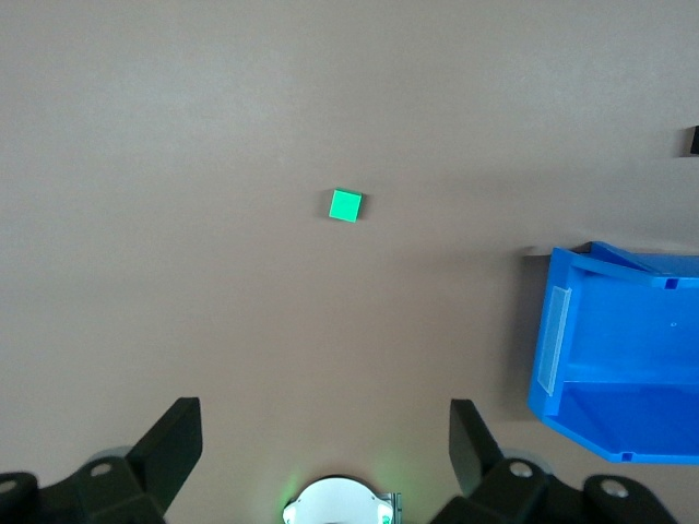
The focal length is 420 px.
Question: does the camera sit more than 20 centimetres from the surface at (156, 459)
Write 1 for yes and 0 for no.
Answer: 0

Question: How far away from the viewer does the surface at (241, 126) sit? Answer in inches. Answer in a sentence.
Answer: From where the picture was taken, the surface at (241, 126) is about 21.6 inches away.

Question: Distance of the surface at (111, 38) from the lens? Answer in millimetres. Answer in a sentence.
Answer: The camera is separated from the surface at (111, 38) by 524 millimetres.

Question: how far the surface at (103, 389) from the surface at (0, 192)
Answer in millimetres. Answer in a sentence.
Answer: Taking depth into account, the surface at (103, 389) and the surface at (0, 192) are 324 millimetres apart.

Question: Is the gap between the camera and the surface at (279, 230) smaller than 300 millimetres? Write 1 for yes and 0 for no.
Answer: 0

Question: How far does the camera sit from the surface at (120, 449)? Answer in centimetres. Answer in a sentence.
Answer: The surface at (120, 449) sits 68.7 centimetres from the camera.

